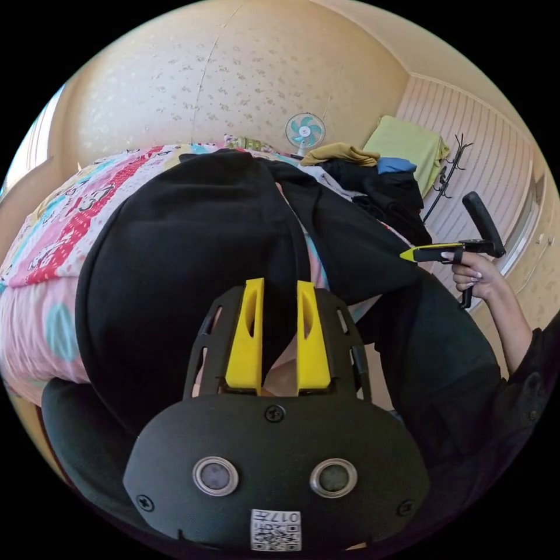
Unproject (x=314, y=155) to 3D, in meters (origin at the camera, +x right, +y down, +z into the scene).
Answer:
(0.154, -0.640, 0.651)

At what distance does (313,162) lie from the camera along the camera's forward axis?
2.233ft

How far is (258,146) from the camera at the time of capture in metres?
1.188

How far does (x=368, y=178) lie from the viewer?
21.64 inches

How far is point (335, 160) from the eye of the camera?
59.2 cm

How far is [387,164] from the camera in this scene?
556 millimetres

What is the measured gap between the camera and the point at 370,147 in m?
1.591

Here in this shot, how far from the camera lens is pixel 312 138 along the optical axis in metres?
1.207

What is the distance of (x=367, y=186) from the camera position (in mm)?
544

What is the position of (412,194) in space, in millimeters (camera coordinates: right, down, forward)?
(585, -415, 540)

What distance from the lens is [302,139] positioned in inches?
48.77

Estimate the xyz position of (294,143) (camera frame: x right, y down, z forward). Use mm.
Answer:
(112, -1450, 1301)
